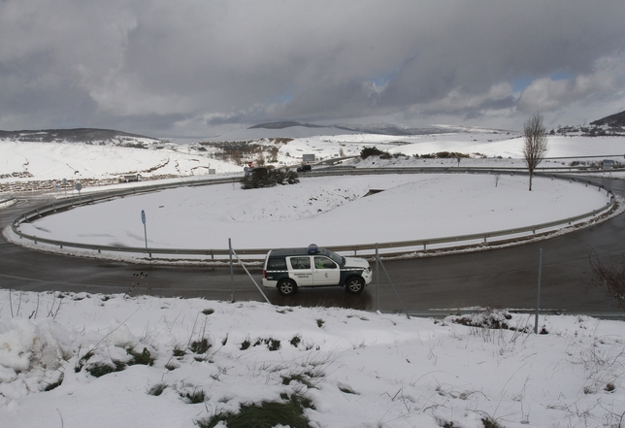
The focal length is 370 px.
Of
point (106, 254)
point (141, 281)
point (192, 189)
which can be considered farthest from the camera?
point (192, 189)

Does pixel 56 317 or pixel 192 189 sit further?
pixel 192 189

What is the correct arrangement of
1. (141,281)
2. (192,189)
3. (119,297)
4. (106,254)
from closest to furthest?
1. (119,297)
2. (141,281)
3. (106,254)
4. (192,189)

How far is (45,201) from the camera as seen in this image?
45.9 metres

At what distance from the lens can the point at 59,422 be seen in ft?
11.5

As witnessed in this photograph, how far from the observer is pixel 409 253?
18078 millimetres

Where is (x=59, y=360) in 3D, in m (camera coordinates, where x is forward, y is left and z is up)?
(4.59, 3.15, -1.82)

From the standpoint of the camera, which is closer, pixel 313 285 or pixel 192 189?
pixel 313 285

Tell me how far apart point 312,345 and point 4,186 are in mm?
79475

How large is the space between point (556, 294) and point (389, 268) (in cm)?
611

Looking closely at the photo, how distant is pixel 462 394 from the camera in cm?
530

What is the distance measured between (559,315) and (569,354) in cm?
327

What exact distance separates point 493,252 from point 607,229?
29.6 feet

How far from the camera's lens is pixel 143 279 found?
1575 centimetres

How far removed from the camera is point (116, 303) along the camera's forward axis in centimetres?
945

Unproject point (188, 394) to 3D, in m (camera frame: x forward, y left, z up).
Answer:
(4.27, 1.43, -2.09)

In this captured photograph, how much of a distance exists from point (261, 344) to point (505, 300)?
8634mm

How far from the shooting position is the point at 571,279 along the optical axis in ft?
44.5

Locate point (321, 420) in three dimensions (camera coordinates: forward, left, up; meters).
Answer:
(4.02, -0.10, -2.25)

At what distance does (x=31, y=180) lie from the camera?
77312mm

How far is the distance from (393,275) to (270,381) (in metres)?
10.7

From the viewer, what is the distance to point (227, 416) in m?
3.85

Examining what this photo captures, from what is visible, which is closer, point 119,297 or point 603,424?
point 603,424
